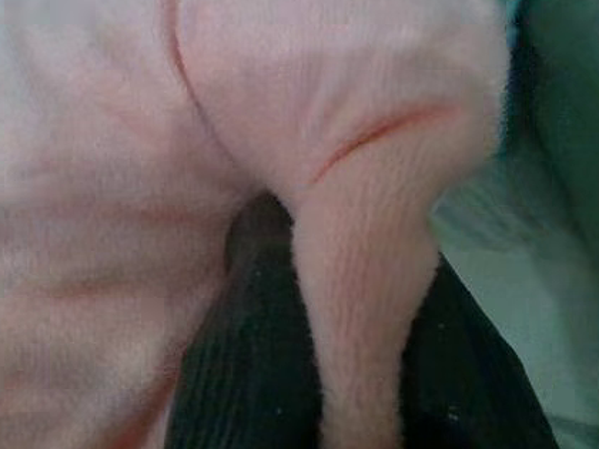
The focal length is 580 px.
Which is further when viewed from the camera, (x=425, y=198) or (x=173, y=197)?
(x=173, y=197)

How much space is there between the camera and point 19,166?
0.308 feet

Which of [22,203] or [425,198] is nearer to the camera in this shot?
[425,198]

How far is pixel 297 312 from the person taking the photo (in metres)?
0.061

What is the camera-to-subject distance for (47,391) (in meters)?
0.076

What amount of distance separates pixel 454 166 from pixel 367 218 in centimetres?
1.4

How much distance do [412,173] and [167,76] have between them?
0.160 feet

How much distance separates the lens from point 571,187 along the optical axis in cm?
93.1

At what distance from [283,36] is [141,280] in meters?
0.043

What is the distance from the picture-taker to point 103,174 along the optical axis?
94 millimetres

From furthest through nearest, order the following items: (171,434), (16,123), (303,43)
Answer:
(16,123) → (303,43) → (171,434)

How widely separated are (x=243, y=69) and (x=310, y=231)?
32 mm

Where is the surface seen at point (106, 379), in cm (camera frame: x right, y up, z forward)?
(-2.6, -2.1, 7.8)

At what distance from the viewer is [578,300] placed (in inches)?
36.23

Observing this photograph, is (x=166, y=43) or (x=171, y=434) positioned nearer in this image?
(x=171, y=434)

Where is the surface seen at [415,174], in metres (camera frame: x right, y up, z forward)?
(0.013, 0.006, 0.065)

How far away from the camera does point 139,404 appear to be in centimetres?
7.7

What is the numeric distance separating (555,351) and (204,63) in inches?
35.34

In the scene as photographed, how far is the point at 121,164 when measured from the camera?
9.5cm

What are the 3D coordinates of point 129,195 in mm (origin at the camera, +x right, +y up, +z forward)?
(-28, 5, 94)

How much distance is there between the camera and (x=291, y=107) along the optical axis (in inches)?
3.09

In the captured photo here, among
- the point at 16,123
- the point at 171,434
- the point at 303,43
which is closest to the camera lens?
the point at 171,434

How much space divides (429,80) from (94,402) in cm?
6.0
